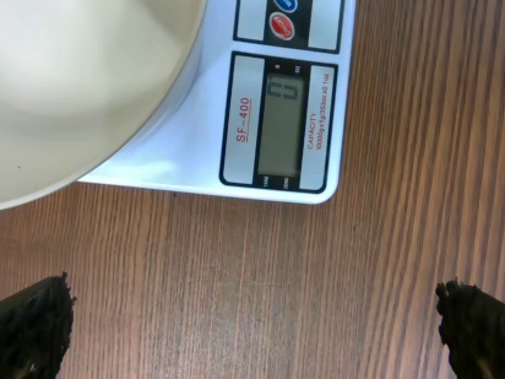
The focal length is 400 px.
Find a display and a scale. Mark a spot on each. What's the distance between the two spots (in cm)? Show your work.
Display: pixel (280, 142), depth ≈ 20.4 cm
Scale: pixel (249, 140), depth ≈ 20.3 cm
Difference across the image ≈ 1.6 cm
Depth difference = 20.4 − 20.3 = 0.1 cm
Straight-line distance = √(difference across the image² + depth difference²) = √(1.6² + 0.1²) = 1.6 cm
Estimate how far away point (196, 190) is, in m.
0.203
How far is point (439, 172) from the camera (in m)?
0.223
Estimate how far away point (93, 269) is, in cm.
22.6
